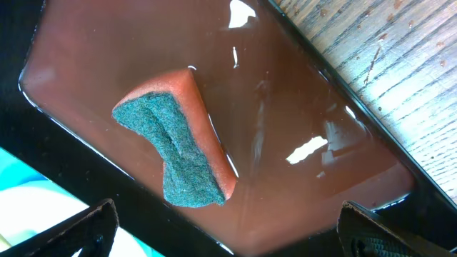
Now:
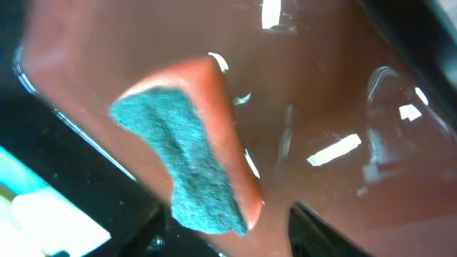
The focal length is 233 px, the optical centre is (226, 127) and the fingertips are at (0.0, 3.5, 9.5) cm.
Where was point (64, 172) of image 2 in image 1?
[66, 172]
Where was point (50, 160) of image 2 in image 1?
[53, 163]
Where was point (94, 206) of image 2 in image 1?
[95, 199]
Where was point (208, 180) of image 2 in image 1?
[192, 162]
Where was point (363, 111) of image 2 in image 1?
[316, 110]
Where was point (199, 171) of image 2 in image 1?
[185, 155]
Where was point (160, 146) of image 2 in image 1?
[154, 137]
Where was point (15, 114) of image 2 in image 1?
[20, 125]
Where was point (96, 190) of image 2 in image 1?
[94, 186]
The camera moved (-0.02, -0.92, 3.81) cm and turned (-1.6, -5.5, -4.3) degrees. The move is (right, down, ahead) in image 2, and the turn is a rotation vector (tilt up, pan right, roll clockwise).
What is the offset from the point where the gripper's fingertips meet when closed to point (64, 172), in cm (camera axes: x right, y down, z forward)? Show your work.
In image 1: (66, 172)
Lens distortion: small
Corrected for the turn = (66, 172) rotated by (1.6, 5.5, 4.3) degrees = (95, 152)
Shift in x = 95 − 64 = 31 px
Pixels from centre = 95 − 226 = -131 px
Depth = (focal length × move right − pixels from centre × move ahead) / shift = (233 × (-0.02) − (-131) × 3.81) / 31 = (-4.66 − (-499.11)) / 31 = 494.45 / 31 = 15.9 cm
Right of the camera = (x − centre x) × depth / focal length = (64 − 226) × 15.9 / 233 = -11.1 cm
Down from the camera = (y − centre y) × depth / focal length = (172 − 127) × 15.9 / 233 = 3.1 cm
From the fingertips = (right, down, depth) − fingertips = (-11.1, 3.1, 15.9) − (0.0, 3.5, 9.5) = (-11.1, -0.4, 6.4) cm
Between the fingers? no
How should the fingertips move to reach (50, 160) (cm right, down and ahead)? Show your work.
In image 1: (53, 163)
Lens distortion: small
Corrected for the turn = (53, 163) rotated by (1.6, 5.5, 4.3) degrees = (84, 143)
Shift in x = 84 − 50 = 34 px
Pixels from centre = 84 − 226 = -142 px
Depth = (focal length × move right − pixels from centre × move ahead) / shift = (233 × (-0.02) − (-142) × 3.81) / 34 = (-4.66 − (-541.02)) / 34 = 536.36 / 34 = 15.8 cm
Right of the camera ≈ -12.1 cm
Down from the camera ≈ 2.3 cm
From the fingertips = (right, down, depth) − fingertips = (-12.1, 2.3, 15.8) − (0.0, 3.5, 9.5) = (-12.1, -1.2, 6.3) cm
Between the fingers? no
